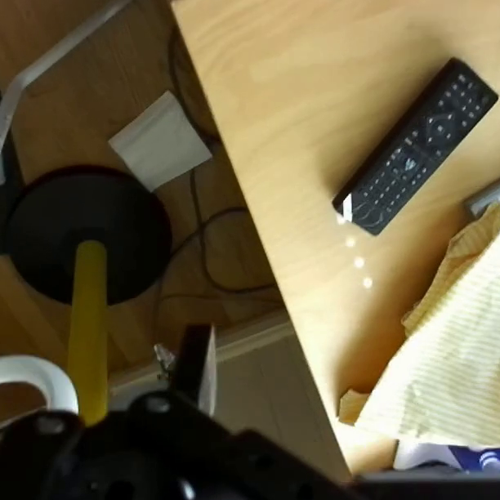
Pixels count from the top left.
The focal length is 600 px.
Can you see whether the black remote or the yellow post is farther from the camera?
the yellow post
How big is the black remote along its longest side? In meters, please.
~0.158 meters
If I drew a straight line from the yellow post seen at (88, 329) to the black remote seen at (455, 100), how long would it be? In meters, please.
~0.809 meters
